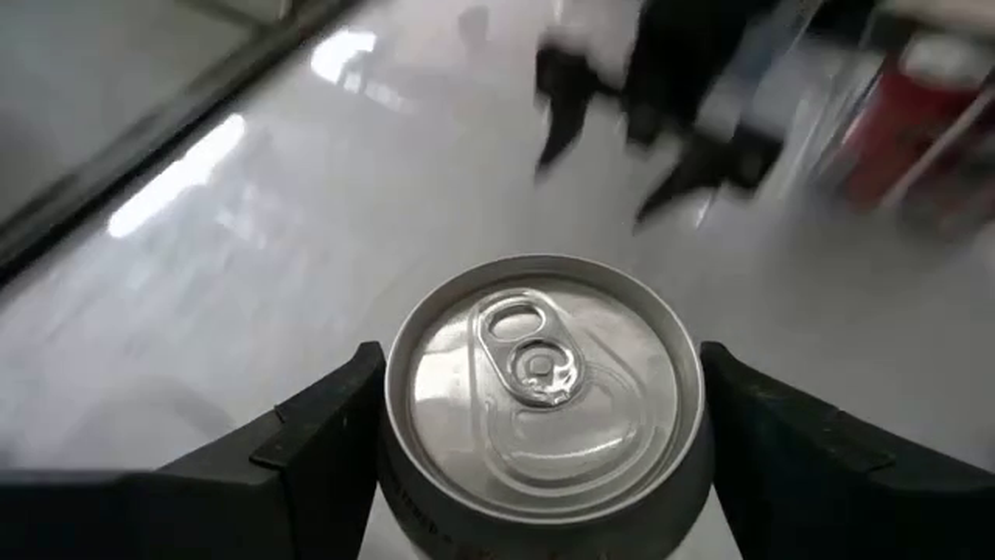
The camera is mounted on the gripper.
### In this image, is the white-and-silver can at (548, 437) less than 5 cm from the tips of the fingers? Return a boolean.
true

